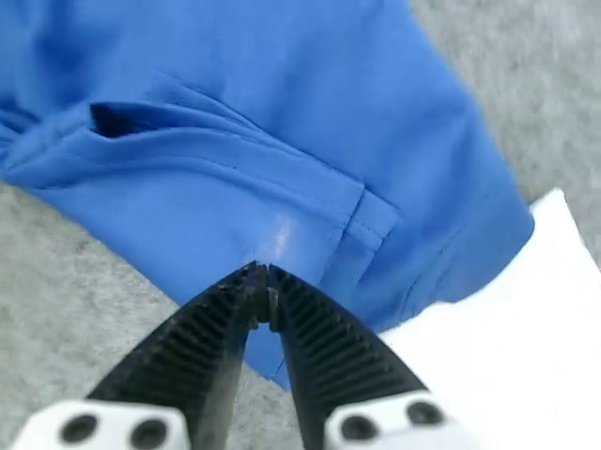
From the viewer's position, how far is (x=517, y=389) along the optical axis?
0.20m

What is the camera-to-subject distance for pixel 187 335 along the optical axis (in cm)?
9.9

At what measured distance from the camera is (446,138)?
14.9cm

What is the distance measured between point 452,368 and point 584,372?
0.07 metres

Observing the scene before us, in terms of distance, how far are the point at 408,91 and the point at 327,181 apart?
0.04 meters

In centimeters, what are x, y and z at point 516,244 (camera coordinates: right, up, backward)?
(8.2, -0.9, -15.8)

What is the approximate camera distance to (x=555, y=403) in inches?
8.16

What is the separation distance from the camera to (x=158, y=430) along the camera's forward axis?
0.07 meters

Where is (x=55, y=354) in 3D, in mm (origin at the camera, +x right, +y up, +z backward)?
(-105, -60, -188)

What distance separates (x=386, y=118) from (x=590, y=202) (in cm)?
11.1

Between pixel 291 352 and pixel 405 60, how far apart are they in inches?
4.11

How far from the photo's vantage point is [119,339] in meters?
0.19

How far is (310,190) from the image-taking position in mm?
156

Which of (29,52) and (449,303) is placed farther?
(449,303)

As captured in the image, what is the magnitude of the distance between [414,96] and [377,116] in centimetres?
1.4

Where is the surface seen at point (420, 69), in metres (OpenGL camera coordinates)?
(0.043, 0.051, -0.146)

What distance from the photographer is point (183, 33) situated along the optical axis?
146 mm

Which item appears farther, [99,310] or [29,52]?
[99,310]

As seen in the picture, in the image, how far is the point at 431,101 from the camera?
0.15 metres

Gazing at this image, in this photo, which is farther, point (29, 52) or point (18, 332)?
point (18, 332)
